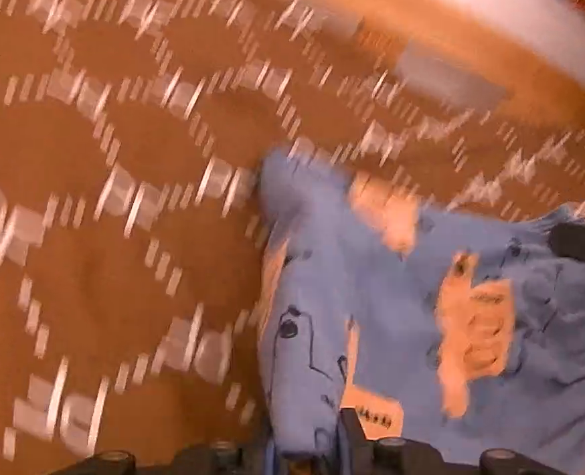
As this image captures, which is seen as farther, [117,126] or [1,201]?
[117,126]

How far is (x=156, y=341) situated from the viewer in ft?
0.624

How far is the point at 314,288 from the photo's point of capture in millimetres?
157

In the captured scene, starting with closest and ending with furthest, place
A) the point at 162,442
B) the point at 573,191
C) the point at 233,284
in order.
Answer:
the point at 162,442 < the point at 233,284 < the point at 573,191

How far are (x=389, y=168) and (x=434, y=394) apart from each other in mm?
211

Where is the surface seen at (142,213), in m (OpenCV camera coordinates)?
(-0.071, -0.012, 0.226)

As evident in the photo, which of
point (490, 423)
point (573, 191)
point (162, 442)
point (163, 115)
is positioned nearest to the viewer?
point (162, 442)

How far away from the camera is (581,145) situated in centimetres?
48.2

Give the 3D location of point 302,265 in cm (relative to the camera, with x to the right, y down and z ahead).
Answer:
(0.3, 0.9, 16.2)

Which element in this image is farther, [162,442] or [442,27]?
[442,27]

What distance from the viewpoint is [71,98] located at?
0.229m

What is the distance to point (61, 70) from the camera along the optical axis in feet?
0.775

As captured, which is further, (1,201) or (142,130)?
(142,130)

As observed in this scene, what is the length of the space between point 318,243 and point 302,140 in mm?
178

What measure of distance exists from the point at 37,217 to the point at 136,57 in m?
0.151

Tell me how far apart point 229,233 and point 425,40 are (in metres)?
0.330

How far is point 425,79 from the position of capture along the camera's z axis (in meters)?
0.483

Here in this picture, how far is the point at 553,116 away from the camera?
0.512 m

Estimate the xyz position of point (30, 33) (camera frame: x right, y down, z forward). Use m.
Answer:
(-0.145, -0.118, 0.232)

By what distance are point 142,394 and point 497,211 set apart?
1.001 feet

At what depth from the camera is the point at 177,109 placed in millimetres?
289

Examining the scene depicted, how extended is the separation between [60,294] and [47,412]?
1.85 inches

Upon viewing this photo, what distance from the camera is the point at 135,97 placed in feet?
0.880
